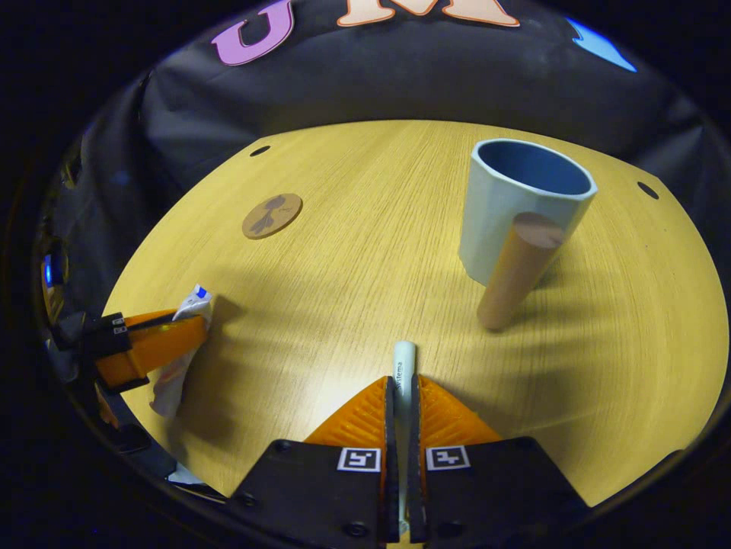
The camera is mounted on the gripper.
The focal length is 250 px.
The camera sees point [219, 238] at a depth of 304mm.
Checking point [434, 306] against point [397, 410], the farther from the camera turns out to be point [434, 306].
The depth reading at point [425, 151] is 336mm.
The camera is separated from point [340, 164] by 353mm.
